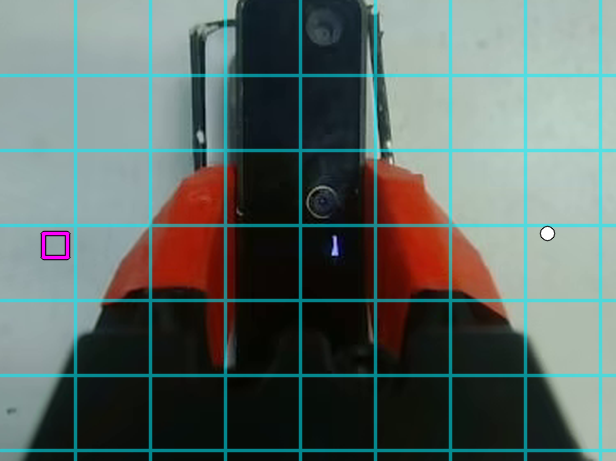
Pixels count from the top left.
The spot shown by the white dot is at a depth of 13 cm.
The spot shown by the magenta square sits 15 cm from the camera.
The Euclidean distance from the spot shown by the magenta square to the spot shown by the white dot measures 14 cm.
